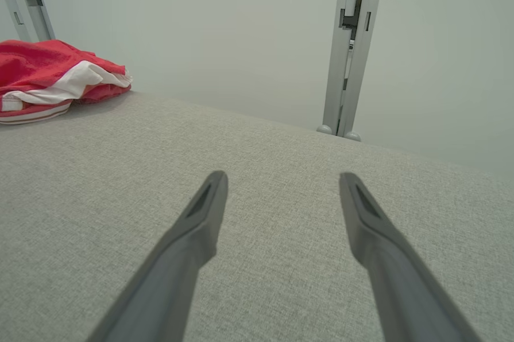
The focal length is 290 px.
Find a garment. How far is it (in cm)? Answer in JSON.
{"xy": [32, 80], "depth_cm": 37.1}
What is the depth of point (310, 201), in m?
0.264
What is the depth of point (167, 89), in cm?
85.2
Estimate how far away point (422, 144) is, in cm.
62.7
